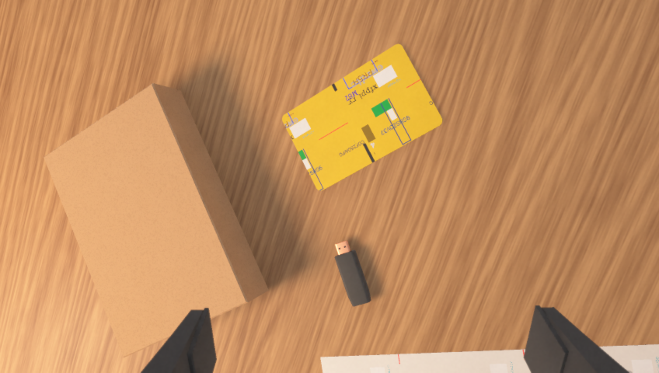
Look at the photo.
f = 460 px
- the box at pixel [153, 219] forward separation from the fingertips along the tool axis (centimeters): 16.0
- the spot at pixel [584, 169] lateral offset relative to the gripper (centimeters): right: 12.2
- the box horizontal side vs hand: left
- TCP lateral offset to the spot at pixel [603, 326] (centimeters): right: 13.2
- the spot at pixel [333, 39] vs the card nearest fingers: card
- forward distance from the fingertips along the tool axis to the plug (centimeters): 13.2
